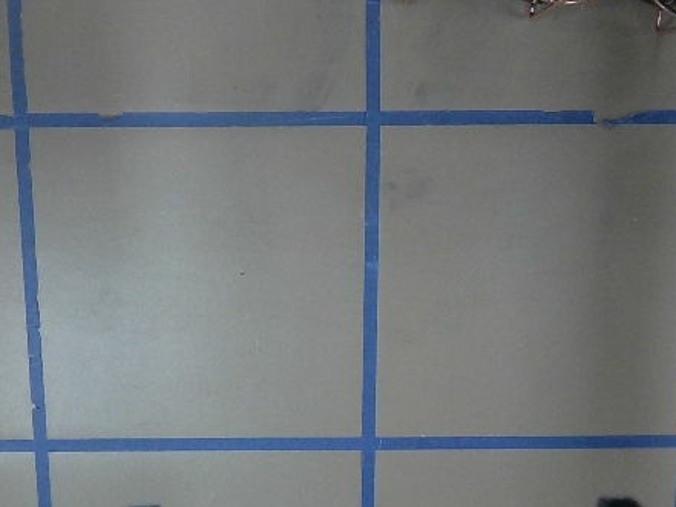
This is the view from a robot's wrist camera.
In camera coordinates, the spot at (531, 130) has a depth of 49.5 cm.
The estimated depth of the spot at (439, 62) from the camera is 48.7 cm.
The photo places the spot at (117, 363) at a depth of 51.8 cm.
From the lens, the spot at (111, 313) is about 51.2 cm away.
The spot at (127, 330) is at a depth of 51.4 cm.
